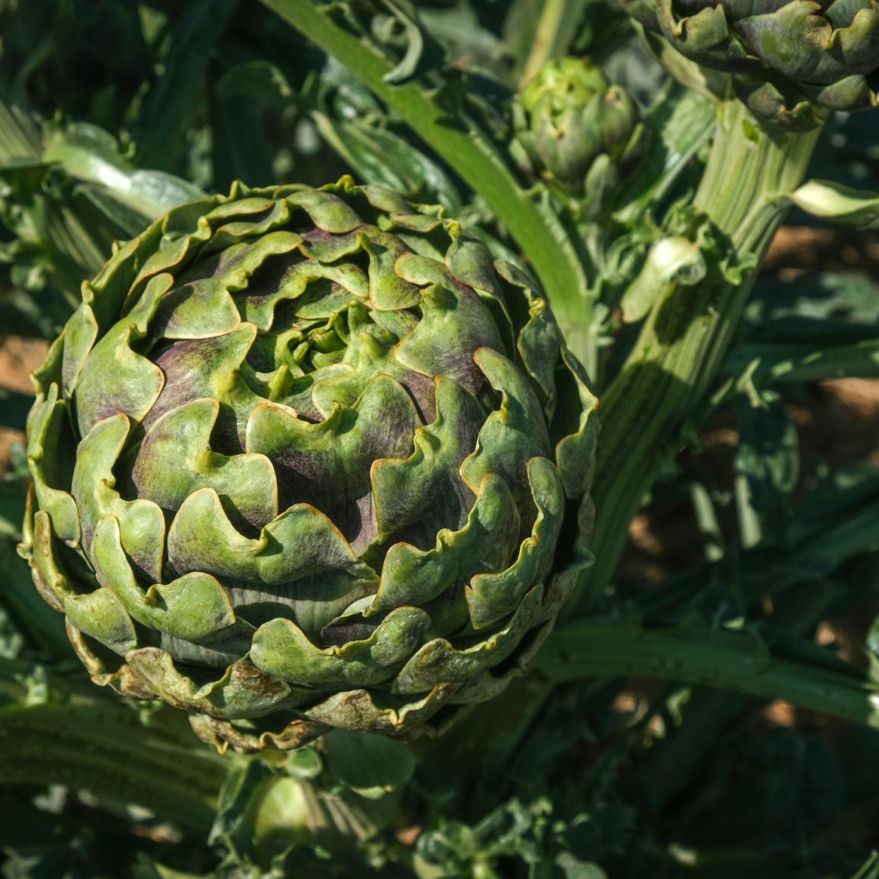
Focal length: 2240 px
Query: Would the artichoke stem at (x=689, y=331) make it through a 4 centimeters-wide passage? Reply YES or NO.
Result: YES
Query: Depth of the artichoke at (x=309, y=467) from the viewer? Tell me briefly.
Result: Depth: 41.2 centimeters.
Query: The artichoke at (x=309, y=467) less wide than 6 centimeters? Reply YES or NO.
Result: NO
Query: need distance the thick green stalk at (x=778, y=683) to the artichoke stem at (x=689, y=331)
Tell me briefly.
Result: About 8.0 centimeters apart.
